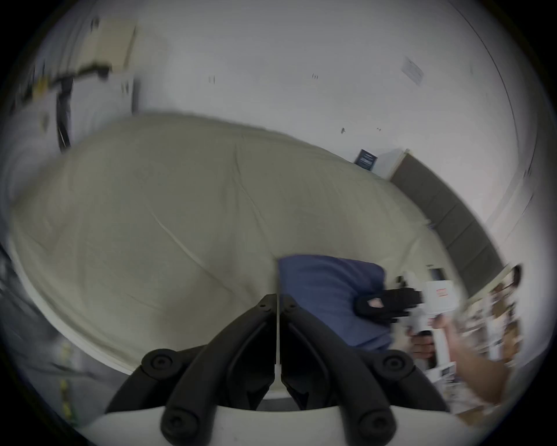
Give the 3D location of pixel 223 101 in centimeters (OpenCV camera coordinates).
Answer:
(-37.0, -81.6, 86.9)

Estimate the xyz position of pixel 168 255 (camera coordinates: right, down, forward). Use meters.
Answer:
(-0.153, 0.044, 0.194)

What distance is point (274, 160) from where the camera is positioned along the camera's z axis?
0.530m

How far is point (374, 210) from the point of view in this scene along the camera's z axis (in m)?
0.625

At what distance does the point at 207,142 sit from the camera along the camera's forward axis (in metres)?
0.453

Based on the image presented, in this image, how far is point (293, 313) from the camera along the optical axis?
0.263ft

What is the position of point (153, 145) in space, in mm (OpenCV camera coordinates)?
(-349, -216, 339)

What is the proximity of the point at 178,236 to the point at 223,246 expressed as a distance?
7.2 centimetres

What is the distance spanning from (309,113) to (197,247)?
3.670 ft

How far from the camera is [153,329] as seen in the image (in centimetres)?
12.5

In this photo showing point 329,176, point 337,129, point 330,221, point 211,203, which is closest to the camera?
point 211,203

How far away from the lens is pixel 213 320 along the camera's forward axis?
0.167 metres

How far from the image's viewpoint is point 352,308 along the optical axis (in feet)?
0.739

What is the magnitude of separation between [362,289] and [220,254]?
0.804ft

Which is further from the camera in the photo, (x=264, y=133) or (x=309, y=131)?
(x=309, y=131)

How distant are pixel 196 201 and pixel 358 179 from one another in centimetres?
85.4

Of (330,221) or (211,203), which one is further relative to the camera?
(330,221)

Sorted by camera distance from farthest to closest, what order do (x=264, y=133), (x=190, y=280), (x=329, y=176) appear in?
1. (x=264, y=133)
2. (x=329, y=176)
3. (x=190, y=280)

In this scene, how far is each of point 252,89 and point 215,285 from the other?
1140 millimetres

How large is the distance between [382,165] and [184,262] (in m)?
1.552

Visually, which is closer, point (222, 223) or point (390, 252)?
point (222, 223)

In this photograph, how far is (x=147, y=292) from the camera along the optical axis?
0.487 feet

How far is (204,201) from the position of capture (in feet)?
0.942
